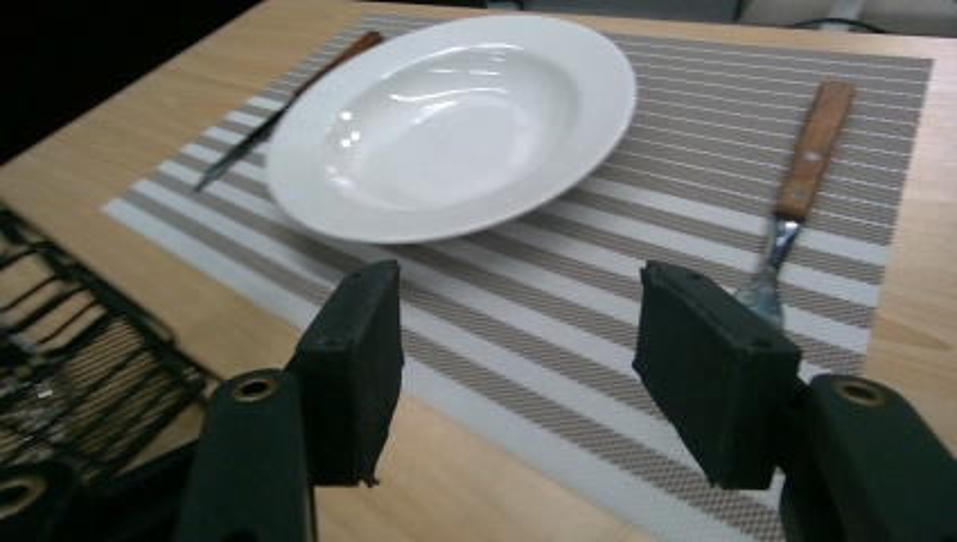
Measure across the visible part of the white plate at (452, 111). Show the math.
Physical span ≈ 20.4 cm
Opposite edges: (269, 189), (633, 68)
Span in the image = √((633 − 269)² + (189 − 68)²) = 384 px
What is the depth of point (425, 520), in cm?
17.1
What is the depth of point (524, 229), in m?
0.249
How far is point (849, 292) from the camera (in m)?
0.191
